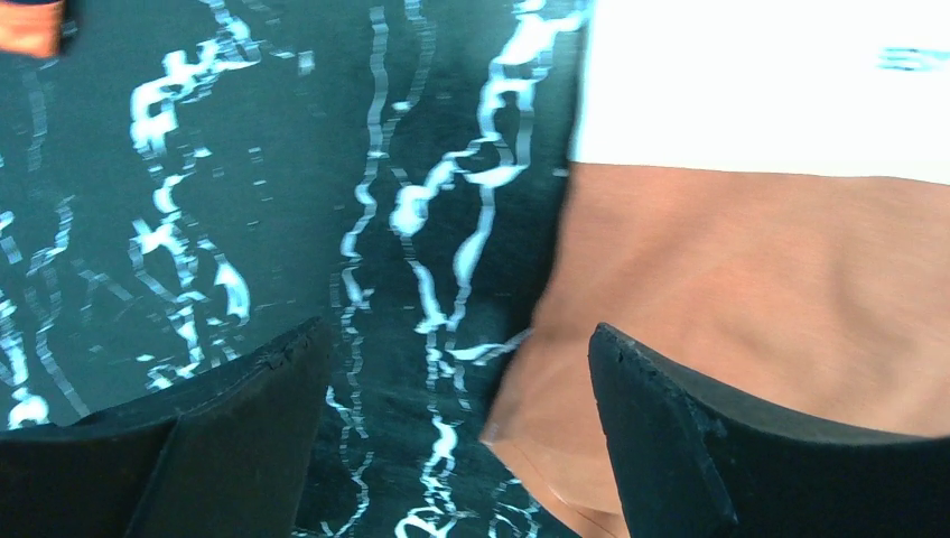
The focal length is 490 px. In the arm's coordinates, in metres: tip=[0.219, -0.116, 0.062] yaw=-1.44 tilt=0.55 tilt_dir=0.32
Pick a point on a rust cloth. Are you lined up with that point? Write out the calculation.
Rust cloth: at (770, 275)
Spot straight below the gripper: (472, 279)
Gap right in the image: about 0.109 m
Gap up in the image: about 0.008 m
Image right, in the arm's axes = (cos(yaw), sin(yaw)) = (cos(-1.44), sin(-1.44)) = (0.130, -0.991)
Image up, in the arm's axes = (-sin(yaw), cos(yaw)) = (0.991, 0.130)
Move = gap right * image right + gap up * image up = 0.109 * (0.130, -0.991) + 0.008 * (0.991, 0.130) = (0.022, -0.107) m
Target = tip + move = (0.219, -0.116) + (0.022, -0.107) = (0.241, -0.223) m
Distance to move = sqrt(0.022^2 + (-0.107)^2) = 0.109 m
Lined up (within 0.02 m)? 0.109 >= 0.02, so no
